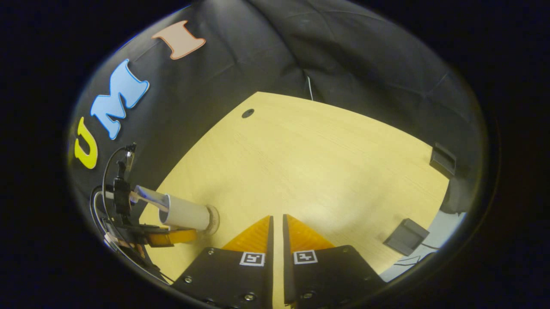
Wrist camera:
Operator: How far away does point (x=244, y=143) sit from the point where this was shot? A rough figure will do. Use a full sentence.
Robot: From the viewpoint of this photo, point (x=244, y=143) is 39 centimeters away.
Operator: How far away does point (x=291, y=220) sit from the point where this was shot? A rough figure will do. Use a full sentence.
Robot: From the viewpoint of this photo, point (x=291, y=220) is 13 centimeters away.
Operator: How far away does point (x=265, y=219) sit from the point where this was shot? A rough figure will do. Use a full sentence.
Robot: From the viewpoint of this photo, point (x=265, y=219) is 13 centimeters away.
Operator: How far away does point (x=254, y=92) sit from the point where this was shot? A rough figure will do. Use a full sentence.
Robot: From the viewpoint of this photo, point (x=254, y=92) is 57 centimeters away.
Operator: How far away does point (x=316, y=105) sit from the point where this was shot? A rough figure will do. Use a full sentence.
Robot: From the viewpoint of this photo, point (x=316, y=105) is 34 centimeters away.
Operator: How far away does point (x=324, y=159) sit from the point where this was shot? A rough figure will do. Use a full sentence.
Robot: From the viewpoint of this photo, point (x=324, y=159) is 25 centimeters away.
